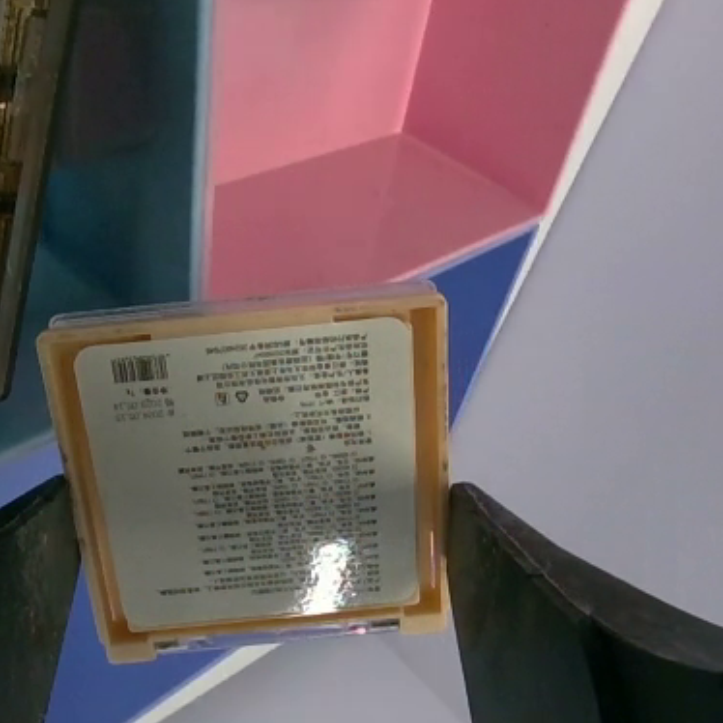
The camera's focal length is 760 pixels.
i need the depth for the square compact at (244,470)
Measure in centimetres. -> 13.6 cm
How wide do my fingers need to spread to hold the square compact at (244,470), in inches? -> 2.7 in
